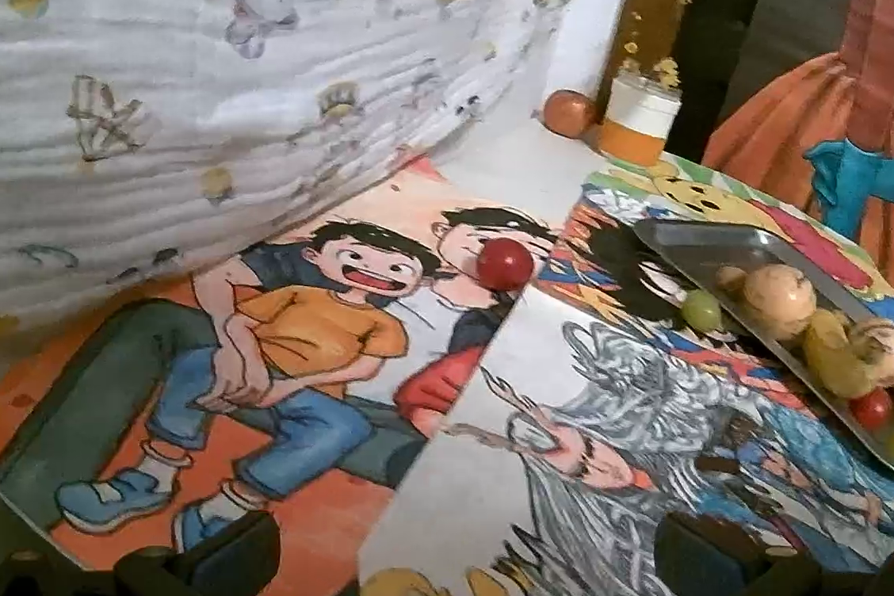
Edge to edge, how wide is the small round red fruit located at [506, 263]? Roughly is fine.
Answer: roughly 3 cm
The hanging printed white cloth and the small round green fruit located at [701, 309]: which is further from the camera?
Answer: the small round green fruit
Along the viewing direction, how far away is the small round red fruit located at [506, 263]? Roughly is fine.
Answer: roughly 32 cm
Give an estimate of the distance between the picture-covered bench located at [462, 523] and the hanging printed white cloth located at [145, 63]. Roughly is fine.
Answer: roughly 19 cm
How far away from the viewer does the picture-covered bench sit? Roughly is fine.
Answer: roughly 19 cm
